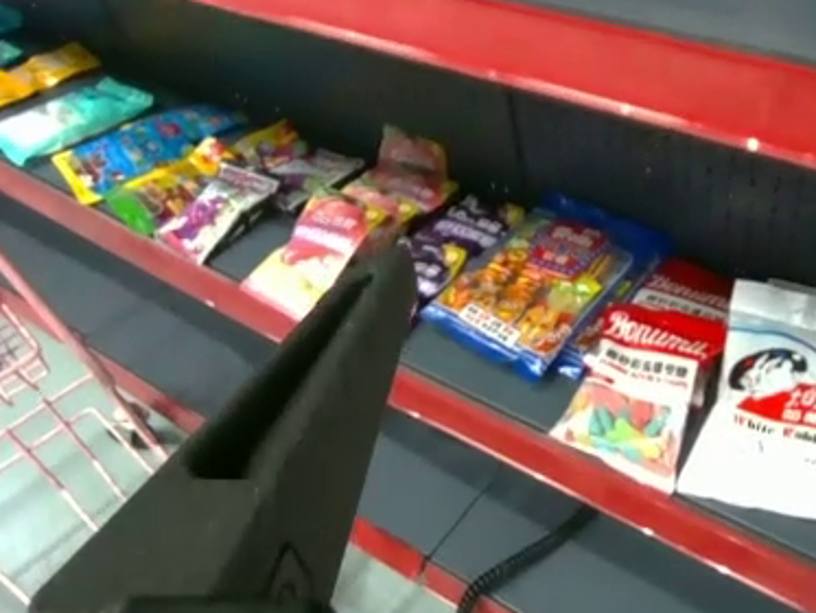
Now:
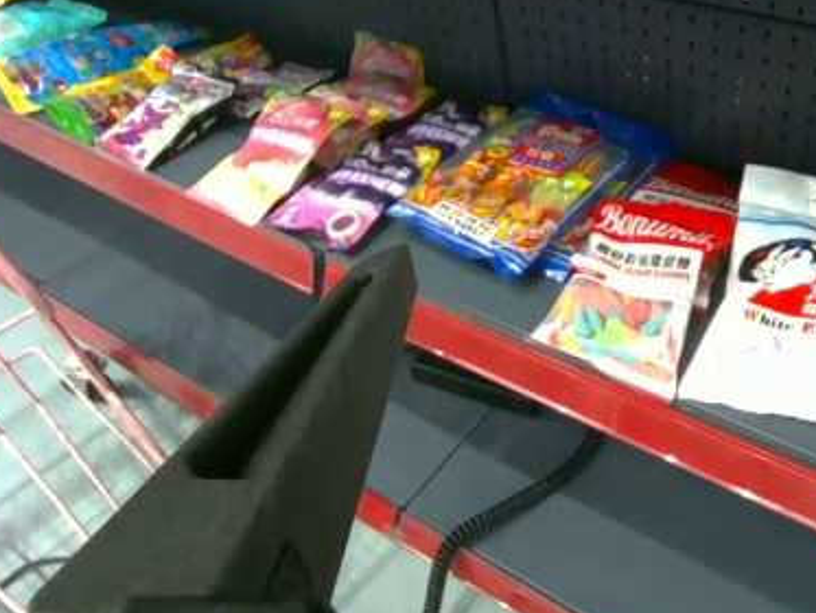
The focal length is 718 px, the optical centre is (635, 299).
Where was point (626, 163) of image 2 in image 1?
[631, 264]
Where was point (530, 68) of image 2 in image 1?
[544, 170]
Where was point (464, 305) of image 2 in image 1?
[491, 402]
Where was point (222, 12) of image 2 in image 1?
[255, 90]
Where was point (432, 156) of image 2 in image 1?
[458, 255]
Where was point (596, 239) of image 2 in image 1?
[605, 345]
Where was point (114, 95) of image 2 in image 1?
[169, 188]
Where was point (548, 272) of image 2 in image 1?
[562, 369]
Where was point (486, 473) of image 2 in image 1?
[504, 525]
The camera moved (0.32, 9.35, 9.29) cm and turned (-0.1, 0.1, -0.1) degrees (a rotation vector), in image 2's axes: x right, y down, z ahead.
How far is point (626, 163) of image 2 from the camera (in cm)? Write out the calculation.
In image 1: (631, 264)
Lens distortion: small
Corrected for the turn = (631, 264) rotated by (0.1, -0.1, 0.1) degrees = (630, 263)
Disparity in y = 263 − 163 = 100 px
Pixels from centre = 263 − 299 = -36 px
Depth = (focal length × move down − pixels from centre × move ahead) ÷ disparity = (718 × 9.35 − (-36) × 9.29) ÷ 100 = (6713.3 − (-334.44)) ÷ 100 = 7047.74 ÷ 100 = 70.5 cm
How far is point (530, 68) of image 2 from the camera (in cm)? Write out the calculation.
In image 1: (544, 170)
Lens distortion: small
Corrected for the turn = (544, 170) rotated by (0.1, -0.1, 0.1) degrees = (543, 169)
Disparity in y = 169 − 68 = 101 px
Pixels from centre = 169 − 299 = -130 px
Depth = (focal length × move down − pixels from centre × move ahead) ÷ disparity = (718 × 9.35 − (-130) × 9.29) ÷ 101 = (6713.3 − (-1207.7)) ÷ 101 = 7921 ÷ 101 = 78.4 cm
